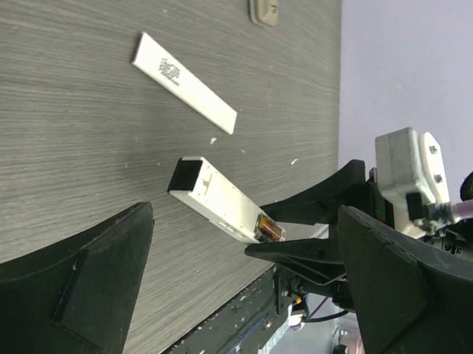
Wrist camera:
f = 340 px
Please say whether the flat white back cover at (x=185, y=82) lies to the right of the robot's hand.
No

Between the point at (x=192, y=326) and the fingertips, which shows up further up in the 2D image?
The fingertips

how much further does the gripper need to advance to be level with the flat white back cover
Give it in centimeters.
17.9 cm

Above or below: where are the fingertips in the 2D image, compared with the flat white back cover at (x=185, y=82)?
Below

